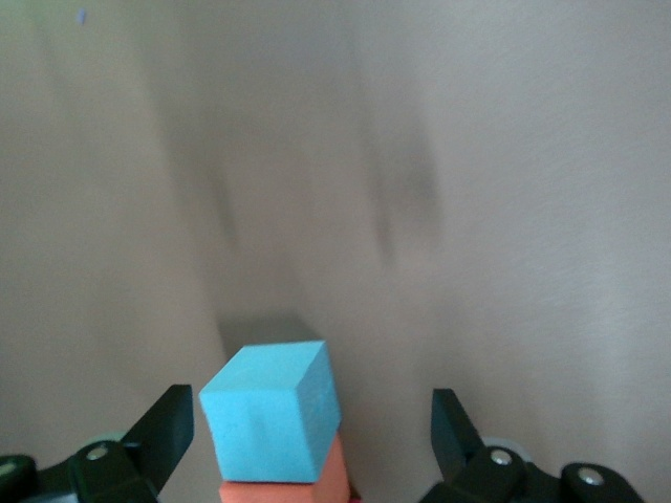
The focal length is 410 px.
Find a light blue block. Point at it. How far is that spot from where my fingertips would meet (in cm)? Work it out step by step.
Where the fingertips would meet: at (313, 409), depth ≈ 16.4 cm
Light blue block: at (272, 413), depth ≈ 21.4 cm
Forward = object depth − fingertip depth = 21.4 − 16.4 = 5.0 cm
Right of the fingertips ≈ -2.5 cm
Down from the fingertips ≈ 2.1 cm
Total distance = √(forward² + right² + down²) = √(5.0² + (-2.5)² + 2.1²) = 6.0 cm
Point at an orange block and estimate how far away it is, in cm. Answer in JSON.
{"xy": [329, 484], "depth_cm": 25.6}
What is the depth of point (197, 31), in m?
0.24
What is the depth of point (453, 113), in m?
0.22
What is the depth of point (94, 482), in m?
0.09
